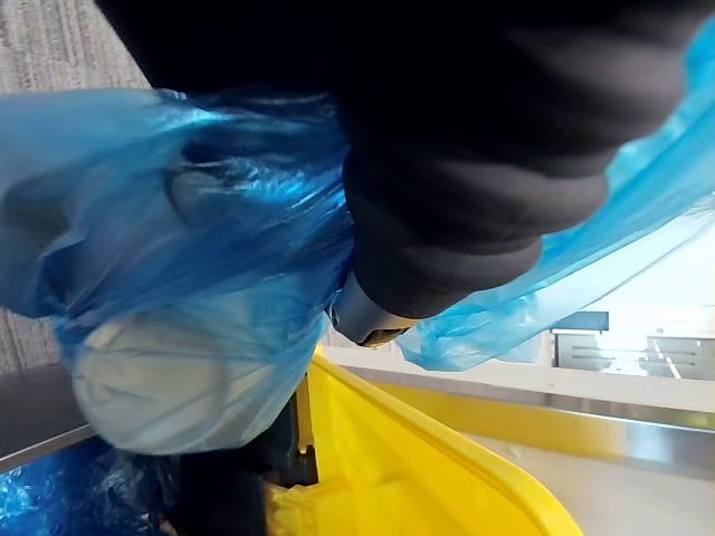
what depth is pixel (205, 99) at
[cm] Don't use digits.

Eight centimetres.

For the log: distance between pixel (349, 122) and pixel (368, 221) in cm? Don't use digits.

Two centimetres.

What's the depth of pixel (366, 247) in this frame in cm? Don't use digits.

Nine centimetres.

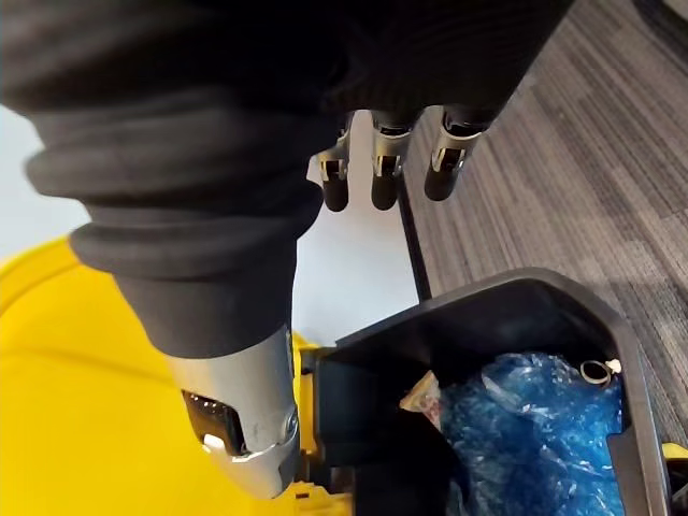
what depth is pixel (507, 56) at
[cm] Don't use digits.

Five centimetres.

For the log: distance between pixel (646, 195) and pixel (280, 313) in cm? Don't use digits.

Sixty-six centimetres.

What's the depth of pixel (280, 313) in this frame in cm? Don't use digits.

Seven centimetres.

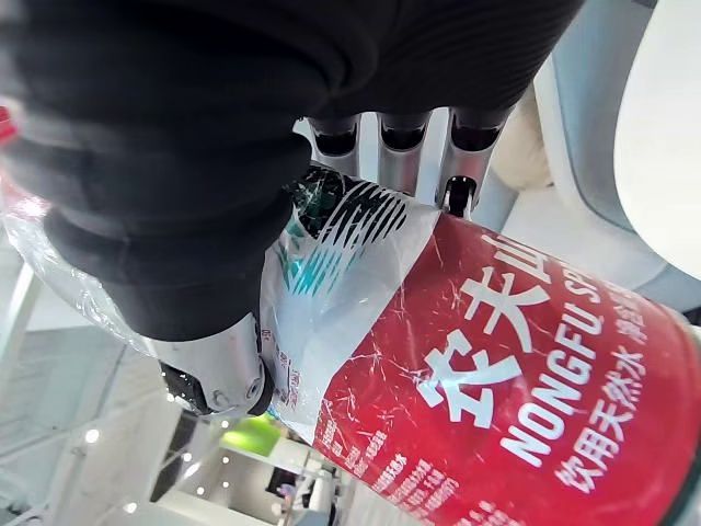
what depth is pixel (31, 89) at
[cm] Don't use digits.

Four centimetres.

For the log: distance between pixel (31, 89) and pixel (254, 355) in cm? Don't use digits.

Six centimetres.

What's the depth of pixel (444, 390) in this frame in cm? Don't use digits.

Eight centimetres.

